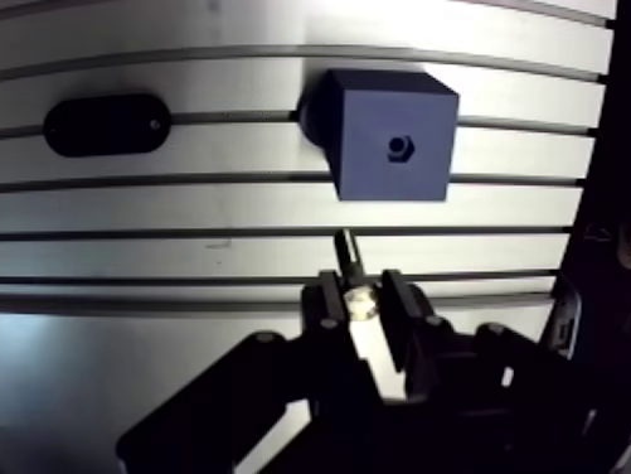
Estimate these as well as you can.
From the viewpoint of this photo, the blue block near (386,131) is 29.4 centimetres away.
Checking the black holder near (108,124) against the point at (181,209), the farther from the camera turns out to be the point at (181,209).
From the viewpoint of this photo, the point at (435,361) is 11.5 centimetres away.
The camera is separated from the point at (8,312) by 40.9 centimetres.
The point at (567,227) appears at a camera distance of 43.3 centimetres.
